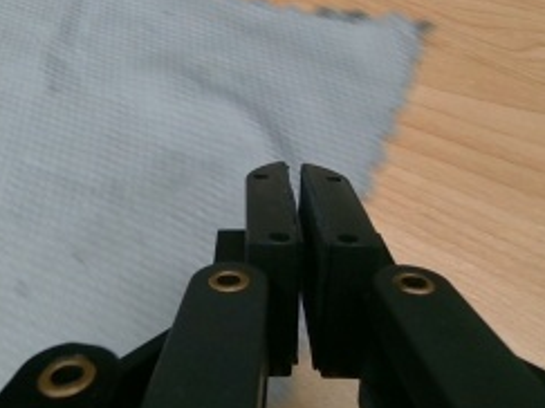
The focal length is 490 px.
> Point to the cloth.
(x=48, y=144)
> Say whether the spot at pixel (x=200, y=5) is located less than 50 cm from the camera that shot this.
yes
